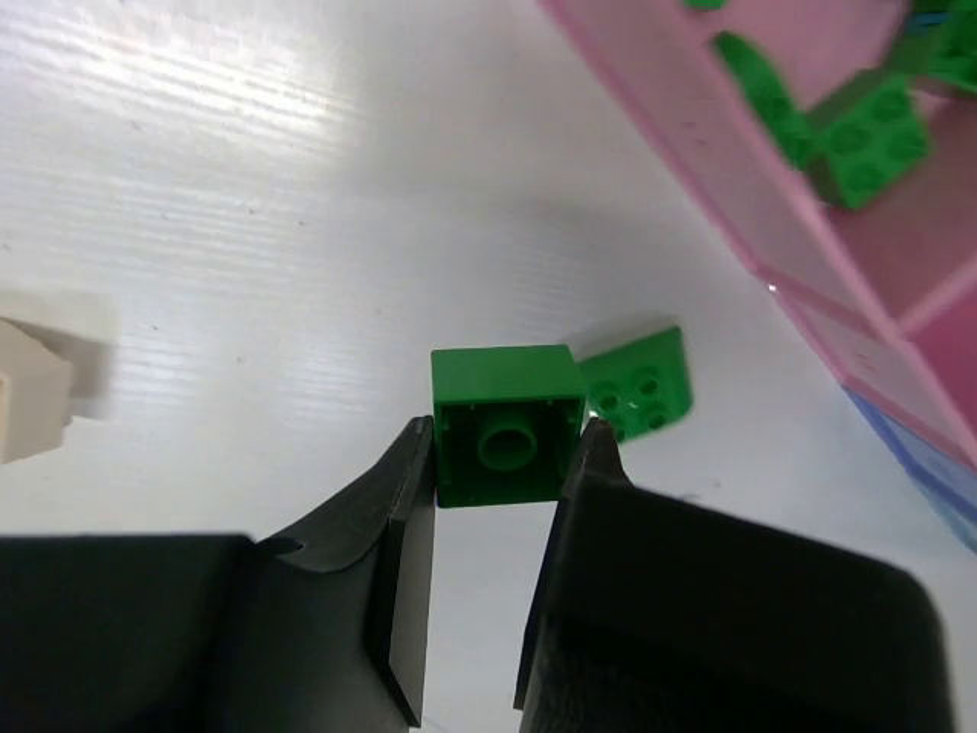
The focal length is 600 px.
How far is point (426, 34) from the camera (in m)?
0.182
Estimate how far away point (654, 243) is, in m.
0.222
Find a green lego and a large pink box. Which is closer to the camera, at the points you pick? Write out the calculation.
Green lego: at (510, 403), depth: about 13.5 cm
Large pink box: at (907, 327), depth: about 17.0 cm
Comparison: 13.5 < 17.0
Closer to the camera: green lego
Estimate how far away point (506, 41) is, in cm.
18.6
